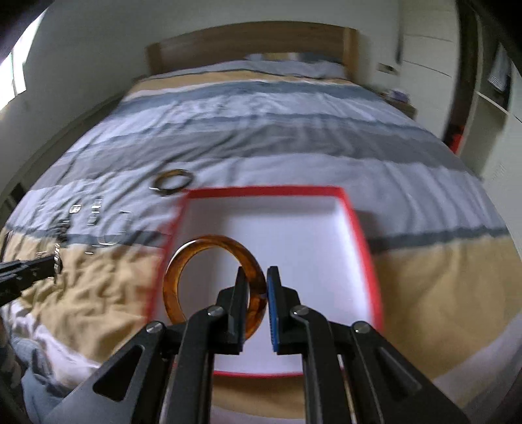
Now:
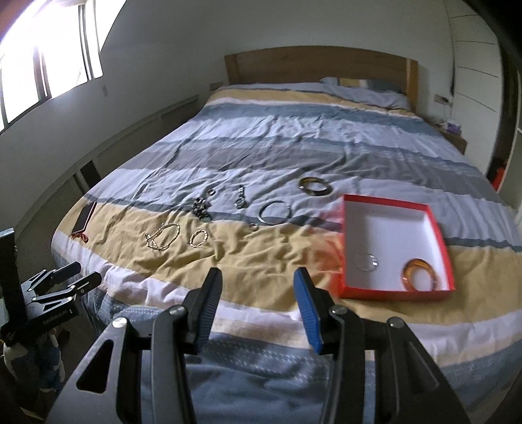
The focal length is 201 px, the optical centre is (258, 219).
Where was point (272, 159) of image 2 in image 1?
[143, 154]
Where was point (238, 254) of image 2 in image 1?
[74, 288]
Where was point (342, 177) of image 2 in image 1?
[215, 163]
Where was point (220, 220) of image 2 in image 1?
[73, 244]
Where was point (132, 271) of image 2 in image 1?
[21, 306]
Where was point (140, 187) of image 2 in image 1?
[35, 211]
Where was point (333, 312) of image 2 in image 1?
on the gripper
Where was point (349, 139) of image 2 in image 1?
[252, 111]
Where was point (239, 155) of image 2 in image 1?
[117, 156]
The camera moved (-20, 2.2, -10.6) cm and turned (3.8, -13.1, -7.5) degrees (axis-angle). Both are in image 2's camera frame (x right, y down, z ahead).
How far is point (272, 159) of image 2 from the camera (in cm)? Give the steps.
Same point in image 1: (143, 154)
Lens distortion: too large to triangulate
Depth ~ 58.4 cm
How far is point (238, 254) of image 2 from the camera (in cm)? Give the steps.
Same point in image 1: (74, 288)
Lens distortion: too large to triangulate
Depth ~ 34.6 cm
